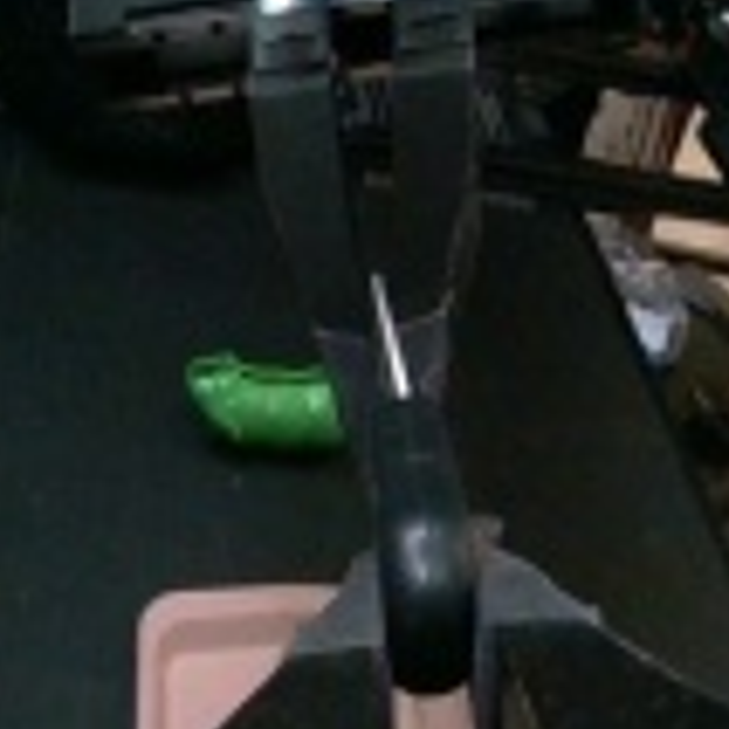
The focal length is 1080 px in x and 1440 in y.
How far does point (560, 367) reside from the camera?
0.60 metres

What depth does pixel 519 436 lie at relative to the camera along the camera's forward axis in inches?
21.98

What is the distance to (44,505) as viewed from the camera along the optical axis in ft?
1.55

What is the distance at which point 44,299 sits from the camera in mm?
562

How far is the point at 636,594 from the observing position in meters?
0.50

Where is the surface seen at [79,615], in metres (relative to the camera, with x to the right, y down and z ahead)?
(-0.115, 0.077, 0.439)

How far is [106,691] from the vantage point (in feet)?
1.37

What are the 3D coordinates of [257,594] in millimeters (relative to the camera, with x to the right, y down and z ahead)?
(-43, 71, 443)

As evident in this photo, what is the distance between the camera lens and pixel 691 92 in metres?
0.80

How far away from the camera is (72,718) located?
408mm

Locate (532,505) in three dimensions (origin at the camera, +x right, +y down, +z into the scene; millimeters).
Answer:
(83, 52, 528)

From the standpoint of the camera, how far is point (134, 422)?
0.52m

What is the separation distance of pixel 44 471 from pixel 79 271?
11.9cm

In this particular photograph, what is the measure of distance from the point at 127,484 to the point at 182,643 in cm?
8.2
